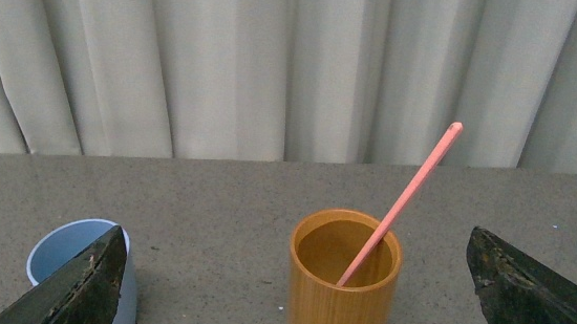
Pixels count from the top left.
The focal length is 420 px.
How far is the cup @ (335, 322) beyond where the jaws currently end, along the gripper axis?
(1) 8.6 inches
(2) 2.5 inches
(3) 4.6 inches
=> 3
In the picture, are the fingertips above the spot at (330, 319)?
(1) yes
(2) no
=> 1
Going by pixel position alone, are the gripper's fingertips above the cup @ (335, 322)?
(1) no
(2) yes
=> 2
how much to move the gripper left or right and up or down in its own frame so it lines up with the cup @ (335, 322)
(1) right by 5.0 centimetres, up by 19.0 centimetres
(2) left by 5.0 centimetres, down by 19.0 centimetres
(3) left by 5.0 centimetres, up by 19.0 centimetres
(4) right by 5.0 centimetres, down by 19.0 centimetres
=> 4
